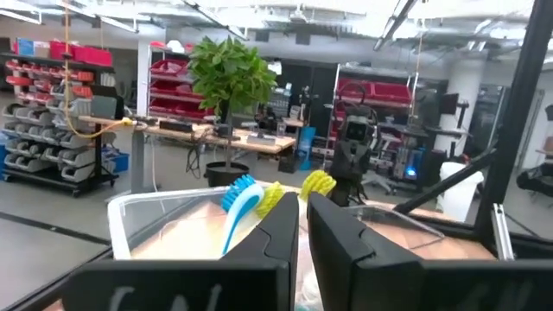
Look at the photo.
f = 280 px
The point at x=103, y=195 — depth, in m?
around 2.776m
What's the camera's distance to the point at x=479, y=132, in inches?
around 164.0in
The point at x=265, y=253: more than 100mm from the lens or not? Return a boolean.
false
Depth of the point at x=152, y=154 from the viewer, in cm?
around 304.6cm
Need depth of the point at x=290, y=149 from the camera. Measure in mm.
around 2522mm
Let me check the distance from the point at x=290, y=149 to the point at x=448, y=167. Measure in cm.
around 203.4cm
